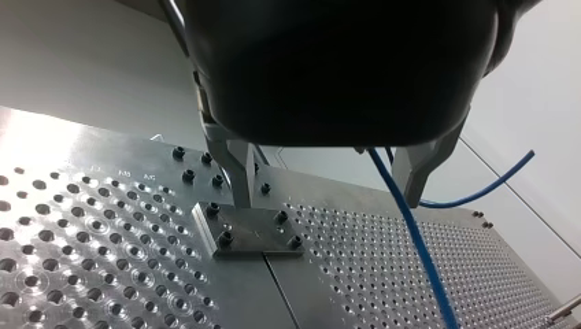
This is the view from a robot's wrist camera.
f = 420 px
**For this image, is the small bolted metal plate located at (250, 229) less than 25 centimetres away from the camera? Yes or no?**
no

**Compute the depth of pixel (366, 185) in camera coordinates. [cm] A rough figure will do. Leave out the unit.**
168

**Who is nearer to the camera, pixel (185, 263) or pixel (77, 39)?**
pixel (185, 263)

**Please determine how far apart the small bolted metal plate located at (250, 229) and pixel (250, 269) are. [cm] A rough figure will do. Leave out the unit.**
4

